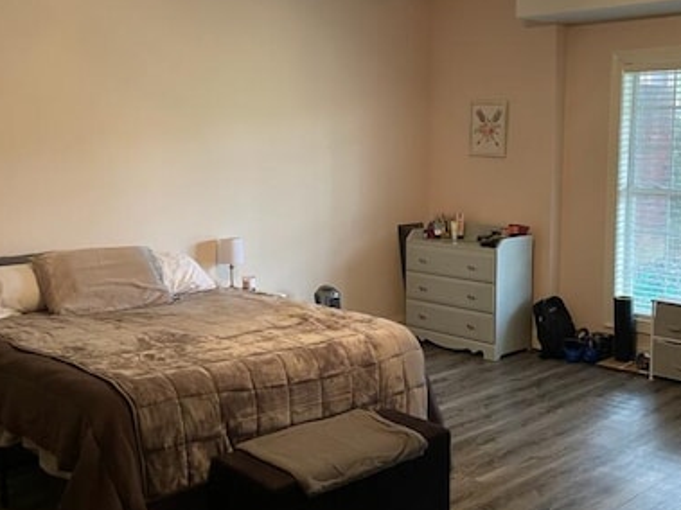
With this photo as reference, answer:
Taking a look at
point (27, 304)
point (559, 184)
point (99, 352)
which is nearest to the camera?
point (99, 352)

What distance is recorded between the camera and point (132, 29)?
478cm

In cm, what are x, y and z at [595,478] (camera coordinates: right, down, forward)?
(114, 99, 381)

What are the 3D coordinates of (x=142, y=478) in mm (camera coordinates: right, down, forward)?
(-635, 719, 2827)

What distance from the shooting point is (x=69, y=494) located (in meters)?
2.79

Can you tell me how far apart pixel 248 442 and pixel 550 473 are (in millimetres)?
1555

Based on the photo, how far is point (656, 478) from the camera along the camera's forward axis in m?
3.81

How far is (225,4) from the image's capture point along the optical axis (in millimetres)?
5177

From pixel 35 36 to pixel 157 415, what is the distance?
2458 mm

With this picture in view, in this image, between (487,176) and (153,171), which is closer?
(153,171)

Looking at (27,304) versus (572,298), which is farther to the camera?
(572,298)

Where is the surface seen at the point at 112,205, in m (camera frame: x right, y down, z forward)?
(-1.26, -0.28, 4.81)

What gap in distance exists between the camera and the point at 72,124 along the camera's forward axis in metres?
4.62

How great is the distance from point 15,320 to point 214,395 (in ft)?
4.55

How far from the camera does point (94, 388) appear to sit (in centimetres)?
293

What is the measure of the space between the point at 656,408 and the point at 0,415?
11.1 ft

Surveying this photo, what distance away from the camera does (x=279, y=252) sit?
568cm

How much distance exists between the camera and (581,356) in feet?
18.7

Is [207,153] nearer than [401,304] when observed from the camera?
Yes

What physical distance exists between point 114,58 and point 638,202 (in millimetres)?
3430

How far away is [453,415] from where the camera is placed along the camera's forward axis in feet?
15.3

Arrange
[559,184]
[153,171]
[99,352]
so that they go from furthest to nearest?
[559,184] → [153,171] → [99,352]

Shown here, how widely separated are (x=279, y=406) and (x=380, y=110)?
3.43 m
